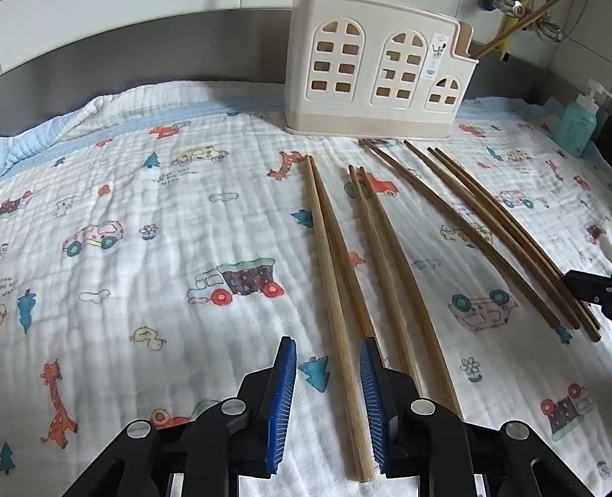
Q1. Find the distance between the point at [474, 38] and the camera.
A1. 402 mm.

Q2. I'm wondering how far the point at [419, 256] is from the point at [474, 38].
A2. 472 mm.

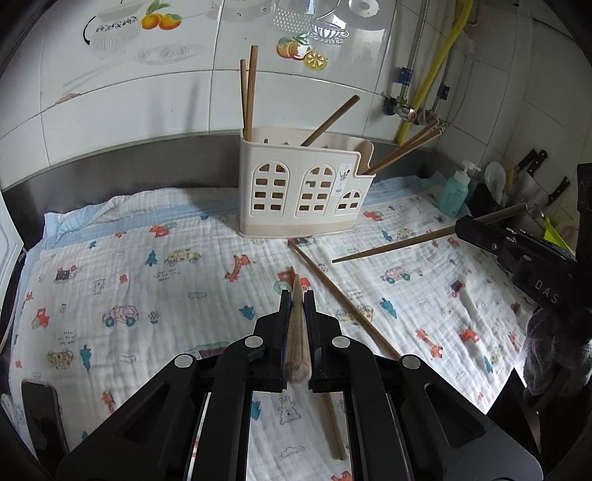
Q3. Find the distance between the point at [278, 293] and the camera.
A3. 263 mm.

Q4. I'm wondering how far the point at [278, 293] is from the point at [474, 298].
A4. 337 mm.

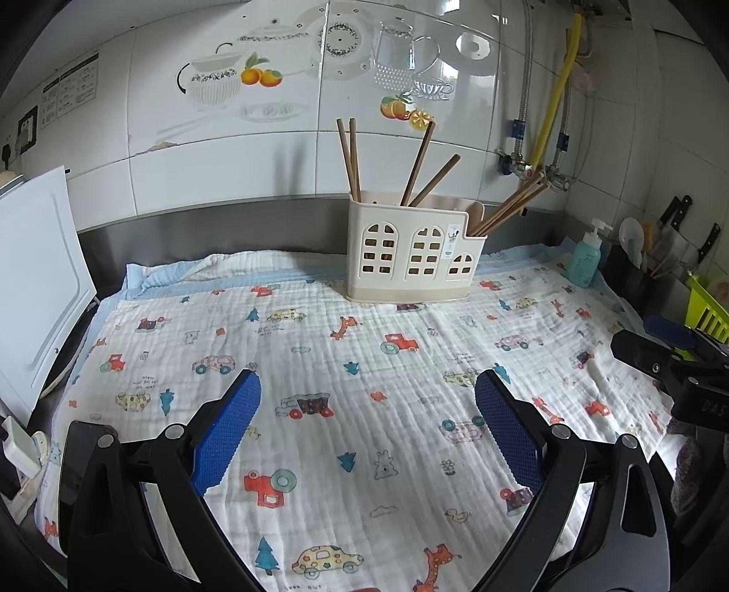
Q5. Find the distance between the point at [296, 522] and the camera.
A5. 153 mm.

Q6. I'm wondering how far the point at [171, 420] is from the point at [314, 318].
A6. 215 mm.

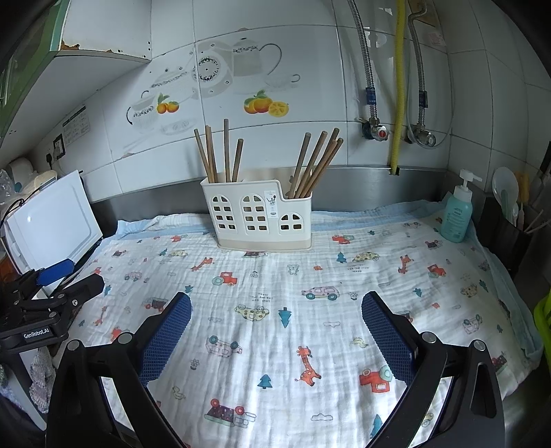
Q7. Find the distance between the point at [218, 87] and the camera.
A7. 385 mm.

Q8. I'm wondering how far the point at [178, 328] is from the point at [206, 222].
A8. 448 mm.

